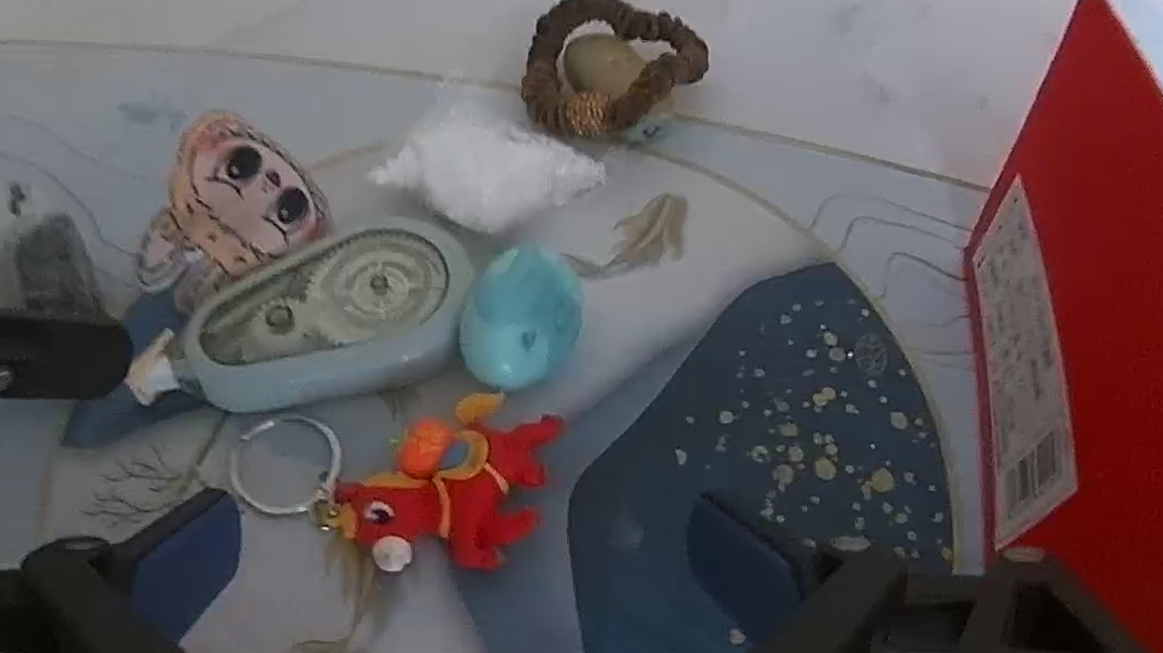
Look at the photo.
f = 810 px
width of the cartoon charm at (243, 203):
5.0 cm.
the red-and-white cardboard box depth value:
11.4 cm.
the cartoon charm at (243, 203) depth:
21.8 cm.
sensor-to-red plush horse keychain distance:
18.5 cm.
